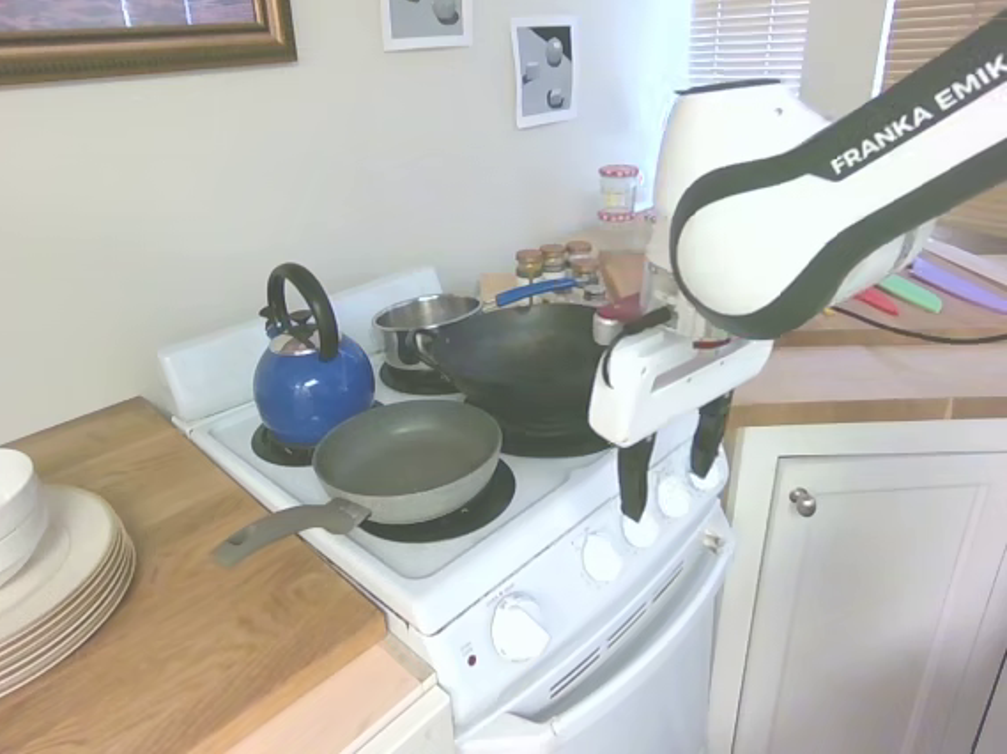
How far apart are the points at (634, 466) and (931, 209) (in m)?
0.311
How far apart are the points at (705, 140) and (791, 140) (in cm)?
5.2
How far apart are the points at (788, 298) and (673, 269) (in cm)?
15.3
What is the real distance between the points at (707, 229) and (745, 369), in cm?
25.7
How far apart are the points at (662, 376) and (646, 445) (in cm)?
6.4
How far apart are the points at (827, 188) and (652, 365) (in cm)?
19.6
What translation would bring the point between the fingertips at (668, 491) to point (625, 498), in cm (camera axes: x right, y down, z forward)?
-4.5, 0.0, -2.4
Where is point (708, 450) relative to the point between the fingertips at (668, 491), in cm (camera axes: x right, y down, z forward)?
3.7, -3.6, 0.1
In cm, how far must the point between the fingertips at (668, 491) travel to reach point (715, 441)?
6.2
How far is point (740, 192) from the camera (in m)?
0.369
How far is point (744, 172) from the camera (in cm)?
37.1
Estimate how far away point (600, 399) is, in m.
0.521
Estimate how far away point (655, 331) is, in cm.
52.2
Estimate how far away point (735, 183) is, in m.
0.372
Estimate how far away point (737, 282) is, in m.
0.375
